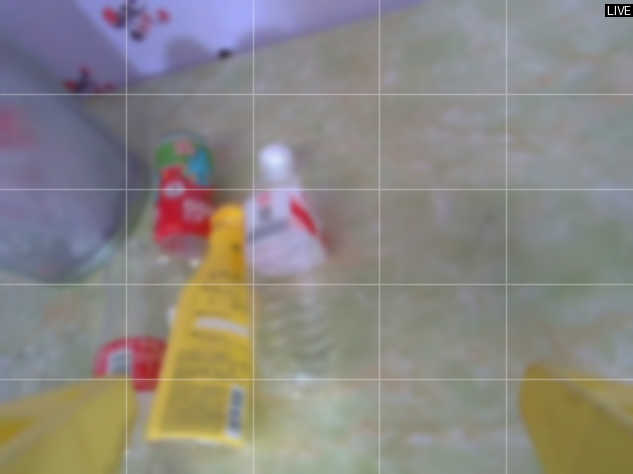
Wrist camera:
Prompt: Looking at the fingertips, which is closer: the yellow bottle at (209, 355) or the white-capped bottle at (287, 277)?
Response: The yellow bottle

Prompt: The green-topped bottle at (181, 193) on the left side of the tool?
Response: Yes

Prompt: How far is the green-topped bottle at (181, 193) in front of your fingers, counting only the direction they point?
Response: 29.2 cm

